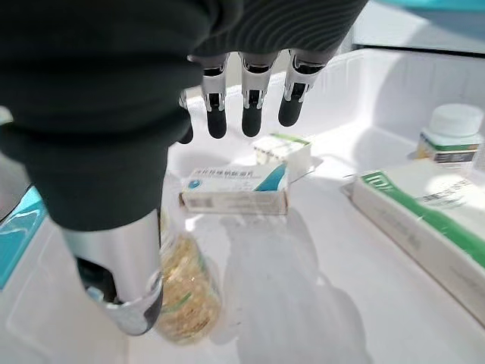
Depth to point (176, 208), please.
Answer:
About 29.8 cm
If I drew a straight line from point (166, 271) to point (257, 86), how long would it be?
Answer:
About 12.5 cm
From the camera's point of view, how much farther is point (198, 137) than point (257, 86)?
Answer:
About 20.9 cm
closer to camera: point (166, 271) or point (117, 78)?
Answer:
Point (117, 78)
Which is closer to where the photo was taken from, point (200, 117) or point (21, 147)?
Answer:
Point (21, 147)
